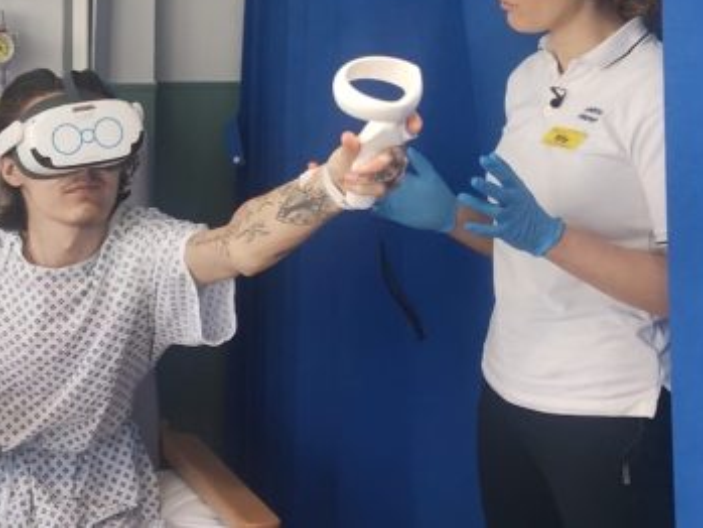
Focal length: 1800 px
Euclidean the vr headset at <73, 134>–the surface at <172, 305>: 1.1 feet.
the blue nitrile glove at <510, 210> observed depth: 7.6 feet.
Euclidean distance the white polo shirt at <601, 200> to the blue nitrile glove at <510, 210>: 0.6 feet.
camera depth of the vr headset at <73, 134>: 8.7 feet.
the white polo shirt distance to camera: 7.9 feet.
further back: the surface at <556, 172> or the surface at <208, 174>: The surface at <208, 174>.
